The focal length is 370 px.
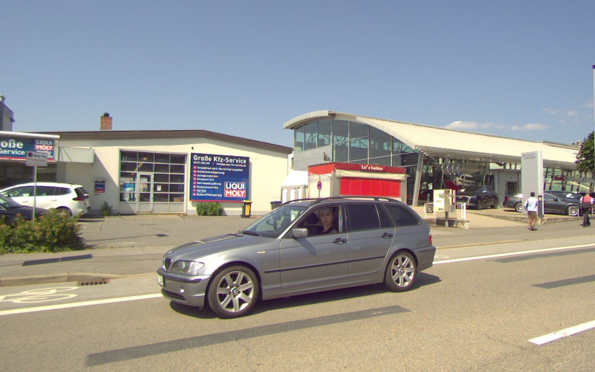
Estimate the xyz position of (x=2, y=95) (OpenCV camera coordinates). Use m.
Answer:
(-31.34, -9.21, 39.43)

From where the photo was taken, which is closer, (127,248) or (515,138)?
(127,248)

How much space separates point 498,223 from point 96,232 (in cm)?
1847

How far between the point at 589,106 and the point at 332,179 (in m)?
17.8

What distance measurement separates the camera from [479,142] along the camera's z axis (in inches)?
1328

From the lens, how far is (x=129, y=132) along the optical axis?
73.8 ft

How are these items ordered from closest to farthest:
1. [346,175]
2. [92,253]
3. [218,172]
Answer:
1. [92,253]
2. [346,175]
3. [218,172]

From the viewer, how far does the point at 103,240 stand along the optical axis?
37.7 feet

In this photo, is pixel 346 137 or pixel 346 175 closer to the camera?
pixel 346 175

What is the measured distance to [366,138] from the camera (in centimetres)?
3340

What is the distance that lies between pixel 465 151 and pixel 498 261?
2291 centimetres

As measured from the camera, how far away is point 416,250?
241 inches

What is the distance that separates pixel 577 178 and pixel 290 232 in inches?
1635

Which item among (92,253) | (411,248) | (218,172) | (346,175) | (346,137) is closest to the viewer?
(411,248)

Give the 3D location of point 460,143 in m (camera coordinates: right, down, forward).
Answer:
(13.49, -3.36, 30.97)

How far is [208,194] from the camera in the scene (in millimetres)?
24563

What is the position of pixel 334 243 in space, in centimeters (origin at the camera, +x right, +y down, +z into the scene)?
(52, 78, 528)

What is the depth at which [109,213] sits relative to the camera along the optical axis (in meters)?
21.8

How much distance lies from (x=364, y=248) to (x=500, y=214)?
65.9 feet

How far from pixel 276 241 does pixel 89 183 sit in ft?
67.2

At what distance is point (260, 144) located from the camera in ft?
86.4

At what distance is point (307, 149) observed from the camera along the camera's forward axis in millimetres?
42901

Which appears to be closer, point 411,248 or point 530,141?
point 411,248
